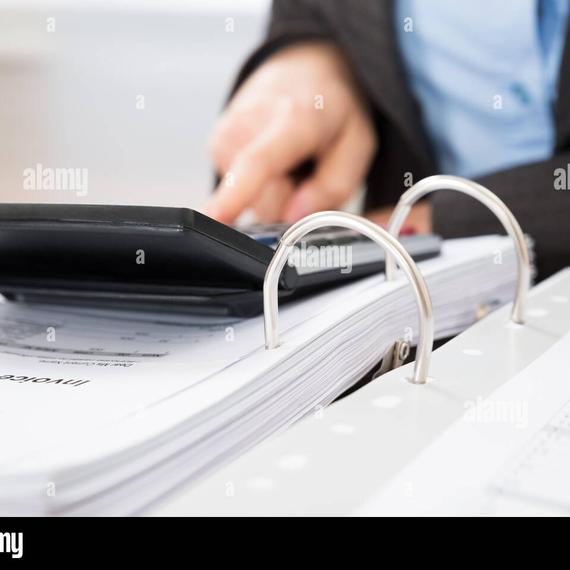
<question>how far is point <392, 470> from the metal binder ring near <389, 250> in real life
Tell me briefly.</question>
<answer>About 82 mm apart.</answer>
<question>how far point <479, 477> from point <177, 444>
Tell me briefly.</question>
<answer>Straight line: 95 mm.</answer>
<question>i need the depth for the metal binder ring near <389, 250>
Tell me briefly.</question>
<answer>Depth: 341 mm.</answer>
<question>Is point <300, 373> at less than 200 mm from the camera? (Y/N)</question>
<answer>N.</answer>
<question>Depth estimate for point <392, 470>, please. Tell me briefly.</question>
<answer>Roughly 300 mm.</answer>
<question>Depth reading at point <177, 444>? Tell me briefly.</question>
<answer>About 305 mm from the camera.</answer>
